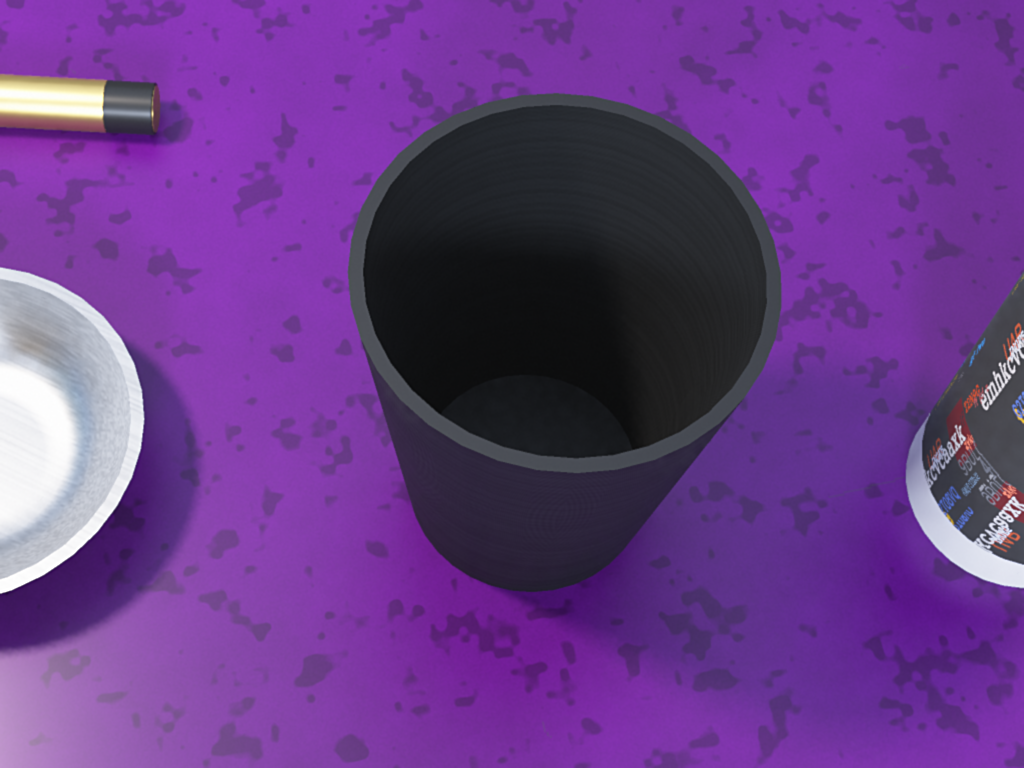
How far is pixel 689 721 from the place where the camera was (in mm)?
414

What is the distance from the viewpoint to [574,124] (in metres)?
0.367

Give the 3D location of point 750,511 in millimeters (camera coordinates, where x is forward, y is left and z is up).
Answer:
(439, -61, -32)

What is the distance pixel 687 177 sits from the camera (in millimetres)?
366

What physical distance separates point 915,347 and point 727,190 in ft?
0.417

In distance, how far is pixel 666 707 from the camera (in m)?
0.415

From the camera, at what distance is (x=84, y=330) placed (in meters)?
0.428

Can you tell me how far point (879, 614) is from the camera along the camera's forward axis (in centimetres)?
42.9

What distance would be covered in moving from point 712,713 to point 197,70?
0.751ft

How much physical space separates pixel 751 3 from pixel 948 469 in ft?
0.551

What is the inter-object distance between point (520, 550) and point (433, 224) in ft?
0.247

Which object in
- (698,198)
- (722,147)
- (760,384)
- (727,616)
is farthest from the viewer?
(722,147)

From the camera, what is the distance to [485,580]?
1.386 ft

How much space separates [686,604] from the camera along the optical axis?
427 mm

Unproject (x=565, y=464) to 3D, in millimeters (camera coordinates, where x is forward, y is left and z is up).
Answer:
(326, -10, -15)

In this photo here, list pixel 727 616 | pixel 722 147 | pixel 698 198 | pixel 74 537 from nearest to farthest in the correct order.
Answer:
1. pixel 698 198
2. pixel 74 537
3. pixel 727 616
4. pixel 722 147

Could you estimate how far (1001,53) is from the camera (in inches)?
20.03

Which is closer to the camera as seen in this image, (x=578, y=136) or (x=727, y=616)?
(x=578, y=136)

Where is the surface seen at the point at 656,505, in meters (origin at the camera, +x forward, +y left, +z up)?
(0.388, -0.033, -0.027)

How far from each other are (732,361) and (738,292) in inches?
0.58

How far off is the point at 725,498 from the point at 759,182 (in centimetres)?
9.7

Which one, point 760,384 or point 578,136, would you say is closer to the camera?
point 578,136
